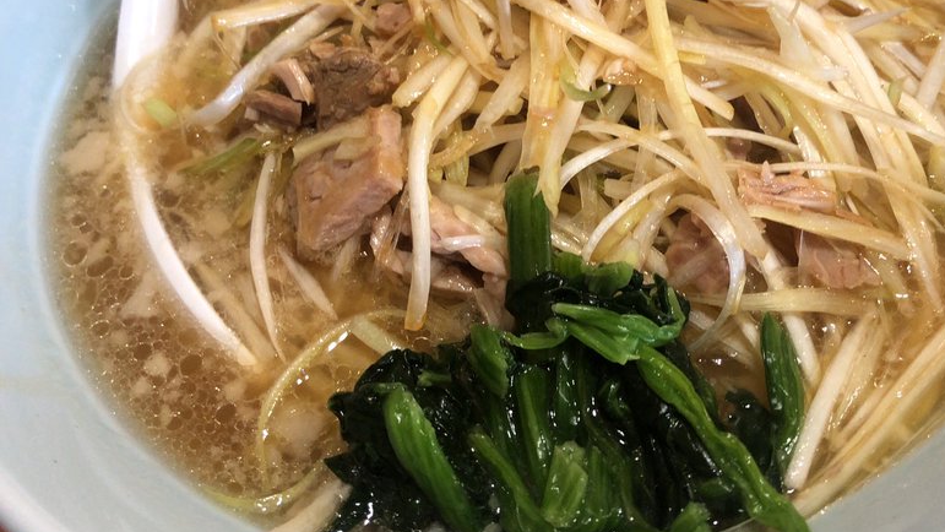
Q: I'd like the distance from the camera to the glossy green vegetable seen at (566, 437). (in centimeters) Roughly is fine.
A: 24 cm
